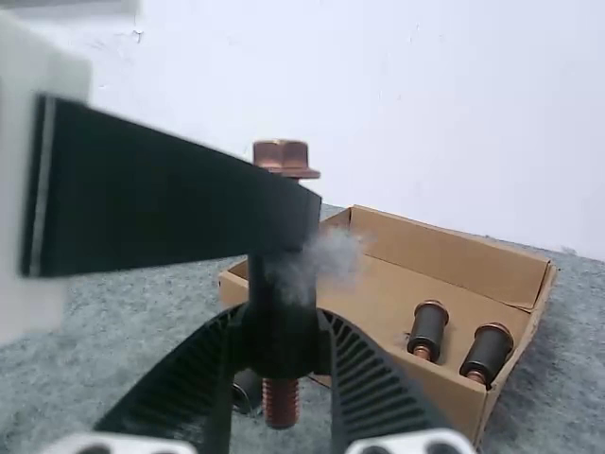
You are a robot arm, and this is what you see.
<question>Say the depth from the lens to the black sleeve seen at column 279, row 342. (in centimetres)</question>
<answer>11.3 cm.</answer>
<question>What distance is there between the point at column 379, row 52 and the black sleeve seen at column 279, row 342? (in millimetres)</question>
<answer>Roughly 367 mm in a straight line.</answer>
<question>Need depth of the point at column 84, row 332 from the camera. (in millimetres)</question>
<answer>The camera is 265 mm from the point at column 84, row 332.</answer>
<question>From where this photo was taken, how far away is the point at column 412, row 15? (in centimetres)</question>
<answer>Close to 38.7 cm.</answer>
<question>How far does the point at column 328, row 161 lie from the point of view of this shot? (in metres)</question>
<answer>That's 0.478 m.</answer>
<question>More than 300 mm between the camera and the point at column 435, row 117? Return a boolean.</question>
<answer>true</answer>
